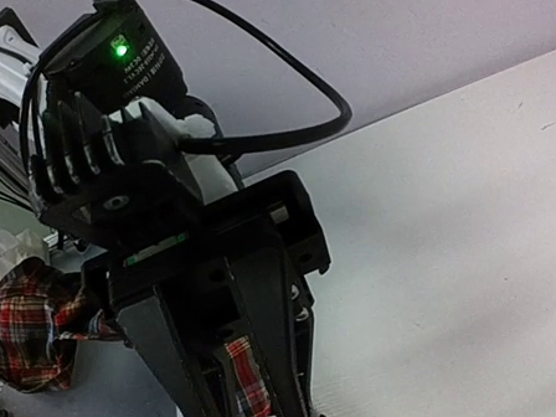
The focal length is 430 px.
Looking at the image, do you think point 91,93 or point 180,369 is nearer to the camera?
point 180,369

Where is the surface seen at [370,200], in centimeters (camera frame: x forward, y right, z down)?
(59.4, 13.0, -1.2)

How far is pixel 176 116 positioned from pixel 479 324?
394 millimetres

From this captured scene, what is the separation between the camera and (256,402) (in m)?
0.43

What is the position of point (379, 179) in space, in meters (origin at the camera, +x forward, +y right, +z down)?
(0.611, 0.147, -0.043)

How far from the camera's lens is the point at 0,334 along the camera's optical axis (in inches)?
22.05

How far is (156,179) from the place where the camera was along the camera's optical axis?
0.10 m

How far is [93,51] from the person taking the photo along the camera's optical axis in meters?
0.16

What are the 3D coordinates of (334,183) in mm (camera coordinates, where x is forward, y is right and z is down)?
(639, 85, -38)

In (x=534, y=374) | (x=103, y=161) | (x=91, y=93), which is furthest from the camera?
(x=534, y=374)

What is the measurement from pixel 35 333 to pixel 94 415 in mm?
163

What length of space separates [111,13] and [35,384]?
63.6 cm

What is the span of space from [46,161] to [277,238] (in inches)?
3.47

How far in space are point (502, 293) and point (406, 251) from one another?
13.3 cm

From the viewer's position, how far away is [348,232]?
1.881 feet

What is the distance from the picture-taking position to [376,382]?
433 millimetres

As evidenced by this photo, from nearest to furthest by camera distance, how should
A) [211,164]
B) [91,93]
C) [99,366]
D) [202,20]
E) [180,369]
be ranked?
[180,369]
[91,93]
[211,164]
[202,20]
[99,366]

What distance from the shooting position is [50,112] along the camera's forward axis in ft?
0.30

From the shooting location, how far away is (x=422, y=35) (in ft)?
2.02

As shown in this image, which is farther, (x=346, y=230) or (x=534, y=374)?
(x=346, y=230)

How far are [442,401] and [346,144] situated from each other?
42.1cm

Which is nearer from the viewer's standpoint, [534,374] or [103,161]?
[103,161]

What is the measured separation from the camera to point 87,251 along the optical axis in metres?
0.76
